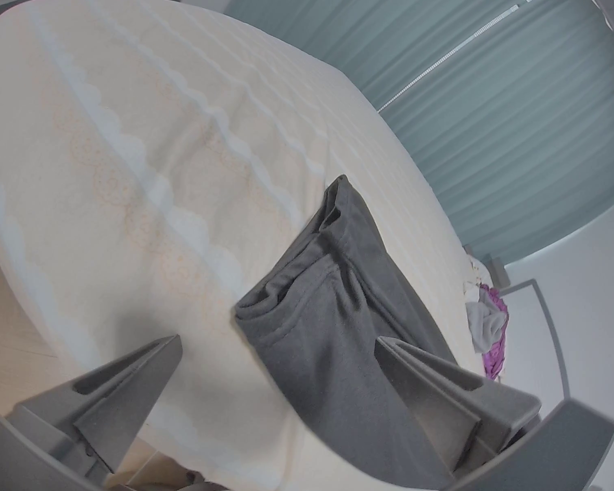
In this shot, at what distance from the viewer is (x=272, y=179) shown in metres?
0.159

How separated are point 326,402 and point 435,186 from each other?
5.870ft

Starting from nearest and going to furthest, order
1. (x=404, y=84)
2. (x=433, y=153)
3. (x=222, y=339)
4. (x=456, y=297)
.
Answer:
1. (x=222, y=339)
2. (x=456, y=297)
3. (x=404, y=84)
4. (x=433, y=153)

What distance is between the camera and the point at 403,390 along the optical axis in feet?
0.241

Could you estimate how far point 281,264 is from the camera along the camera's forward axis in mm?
129

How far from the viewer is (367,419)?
0.117 metres

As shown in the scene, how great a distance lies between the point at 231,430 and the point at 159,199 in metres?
0.118

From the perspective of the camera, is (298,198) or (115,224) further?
(298,198)

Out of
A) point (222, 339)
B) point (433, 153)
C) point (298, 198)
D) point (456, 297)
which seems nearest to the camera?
point (222, 339)

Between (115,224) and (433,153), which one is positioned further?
(433,153)

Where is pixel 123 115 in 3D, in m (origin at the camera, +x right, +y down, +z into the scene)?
(-0.108, -0.080, 0.085)

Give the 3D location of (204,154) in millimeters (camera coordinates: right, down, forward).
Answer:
(-65, -59, 119)

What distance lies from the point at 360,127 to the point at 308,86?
0.615 feet

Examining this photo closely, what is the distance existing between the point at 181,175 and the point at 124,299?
7.3 centimetres

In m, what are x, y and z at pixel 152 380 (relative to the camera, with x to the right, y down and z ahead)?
(-0.054, 0.050, 0.056)

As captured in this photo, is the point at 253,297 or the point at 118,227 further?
the point at 253,297

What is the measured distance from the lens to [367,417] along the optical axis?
0.117m

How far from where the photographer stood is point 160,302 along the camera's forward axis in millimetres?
76

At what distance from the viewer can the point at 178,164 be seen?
0.103 metres

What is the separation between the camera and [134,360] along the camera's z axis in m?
0.054

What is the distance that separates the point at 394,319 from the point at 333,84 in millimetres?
720

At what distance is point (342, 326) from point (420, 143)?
1680mm

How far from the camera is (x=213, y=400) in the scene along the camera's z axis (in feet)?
0.246
